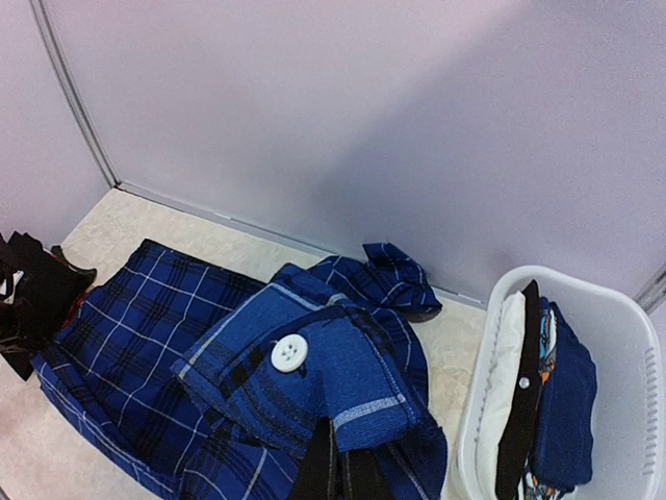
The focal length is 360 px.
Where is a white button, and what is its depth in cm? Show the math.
Location: (289, 351)
Opposite edges: (275, 367), (304, 338)
Size in the image = sqrt((304 - 275)^2 + (367 - 338)^2) = 41 px
True size ≈ 1.3 cm
Depth = focal length * true size / size in the image = 360 * 1.3 / 41 = 11.4 cm
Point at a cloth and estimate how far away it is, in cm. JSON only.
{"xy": [512, 320], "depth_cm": 37.6}
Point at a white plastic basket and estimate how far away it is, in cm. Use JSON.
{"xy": [607, 320], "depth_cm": 42.6}
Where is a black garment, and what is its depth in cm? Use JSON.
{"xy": [516, 440], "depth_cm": 29.3}
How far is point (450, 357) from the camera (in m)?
0.52
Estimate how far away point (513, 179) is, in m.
0.40
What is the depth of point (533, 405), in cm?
31.1
